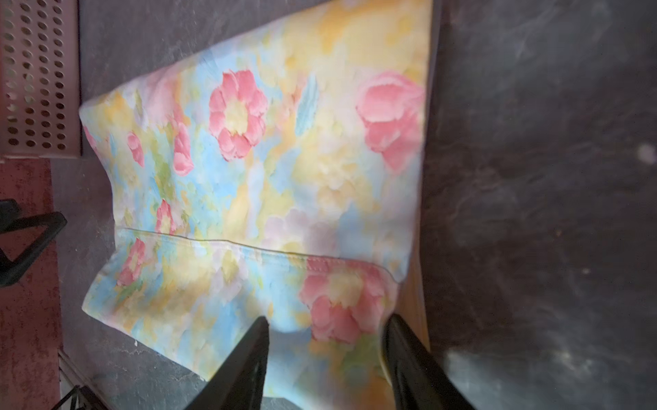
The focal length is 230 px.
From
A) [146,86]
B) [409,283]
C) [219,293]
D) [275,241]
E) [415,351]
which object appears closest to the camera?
[415,351]

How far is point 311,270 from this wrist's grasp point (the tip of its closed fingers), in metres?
0.030

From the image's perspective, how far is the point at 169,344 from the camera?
0.176 m

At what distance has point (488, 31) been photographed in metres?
0.095

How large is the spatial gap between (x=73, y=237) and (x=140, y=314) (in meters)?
0.393

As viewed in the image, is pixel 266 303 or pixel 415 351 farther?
pixel 266 303

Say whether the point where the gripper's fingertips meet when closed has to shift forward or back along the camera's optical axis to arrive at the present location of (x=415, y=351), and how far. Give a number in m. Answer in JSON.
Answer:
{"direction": "back", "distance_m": 0.022}

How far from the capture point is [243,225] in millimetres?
146

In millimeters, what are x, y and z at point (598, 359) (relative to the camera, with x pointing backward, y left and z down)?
(-82, -98, 53)

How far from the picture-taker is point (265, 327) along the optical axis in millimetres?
90

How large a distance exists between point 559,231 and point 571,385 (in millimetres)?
54

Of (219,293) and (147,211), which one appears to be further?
(147,211)

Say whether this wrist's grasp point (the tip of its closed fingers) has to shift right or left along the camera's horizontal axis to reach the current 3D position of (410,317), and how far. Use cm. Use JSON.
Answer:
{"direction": "right", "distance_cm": 3.9}

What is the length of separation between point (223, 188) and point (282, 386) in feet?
0.365

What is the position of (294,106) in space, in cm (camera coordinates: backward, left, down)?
(-11.2, 1.4, -4.2)

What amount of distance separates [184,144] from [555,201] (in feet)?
0.688

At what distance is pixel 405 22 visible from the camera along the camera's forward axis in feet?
0.290

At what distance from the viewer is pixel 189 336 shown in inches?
6.56

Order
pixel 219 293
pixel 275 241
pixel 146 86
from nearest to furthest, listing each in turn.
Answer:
pixel 275 241 < pixel 219 293 < pixel 146 86

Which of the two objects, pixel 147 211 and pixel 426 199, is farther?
pixel 147 211

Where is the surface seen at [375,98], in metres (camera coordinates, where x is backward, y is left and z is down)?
(-0.094, -0.021, -0.039)

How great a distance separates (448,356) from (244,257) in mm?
120

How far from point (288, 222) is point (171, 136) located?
12.5cm

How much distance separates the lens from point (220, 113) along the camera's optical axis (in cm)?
14.4

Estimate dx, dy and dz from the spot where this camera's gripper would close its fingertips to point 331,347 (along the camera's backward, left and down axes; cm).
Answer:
(-1.4, -0.4, 1.4)

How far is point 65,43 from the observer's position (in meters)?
0.356

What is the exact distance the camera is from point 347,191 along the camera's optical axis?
0.106 metres
